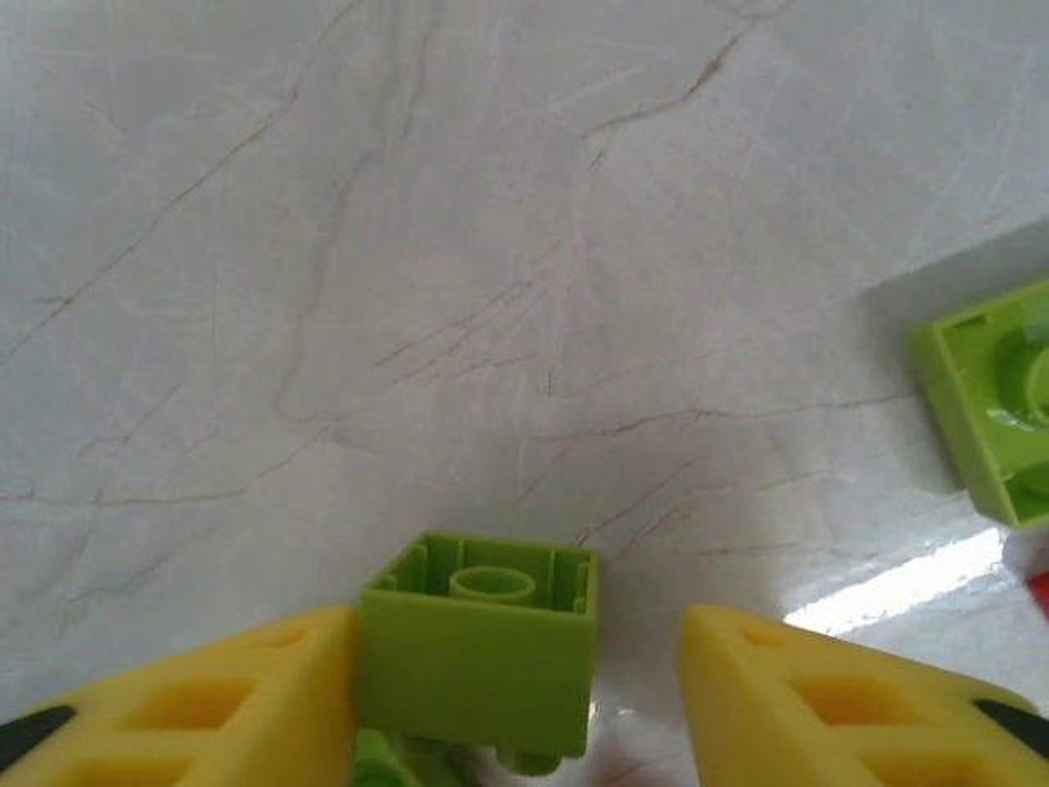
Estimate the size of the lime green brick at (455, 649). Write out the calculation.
Real size ~ 3.2 cm
Endpoints: (357, 639), (593, 665)
Apparent size = sqrt((593 - 357)**2 + (665 - 639)**2) = 237 px
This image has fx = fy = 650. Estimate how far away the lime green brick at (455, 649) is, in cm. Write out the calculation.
Distance from the camera = focal length * real size / apparent size = 650 * 3.2 / 237 = 8.8 cm
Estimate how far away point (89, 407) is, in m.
0.12
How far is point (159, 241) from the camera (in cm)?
12.1
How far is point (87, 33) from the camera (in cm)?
12.1
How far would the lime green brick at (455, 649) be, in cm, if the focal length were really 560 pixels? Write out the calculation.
Distance from the camera = focal length * real size / apparent size = 560 * 3.2 / 237 = 7.6 cm
